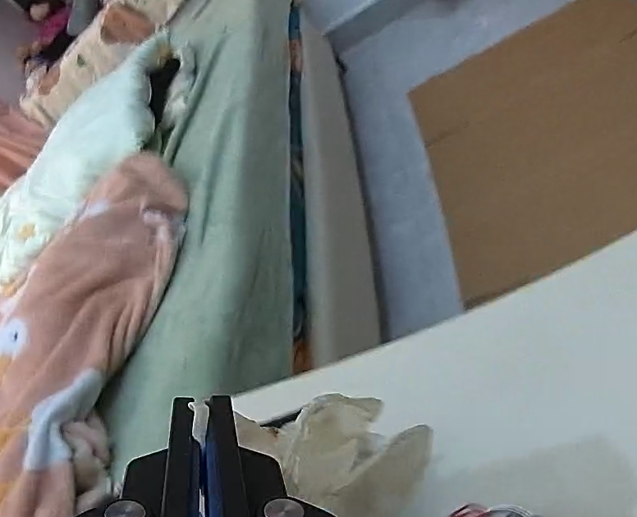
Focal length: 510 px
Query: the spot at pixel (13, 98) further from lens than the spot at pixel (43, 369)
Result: yes
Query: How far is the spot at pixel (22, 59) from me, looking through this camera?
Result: 193.5 centimeters
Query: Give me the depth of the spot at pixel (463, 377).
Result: 27.5 centimeters
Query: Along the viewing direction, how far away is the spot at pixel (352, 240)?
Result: 83.6 centimeters
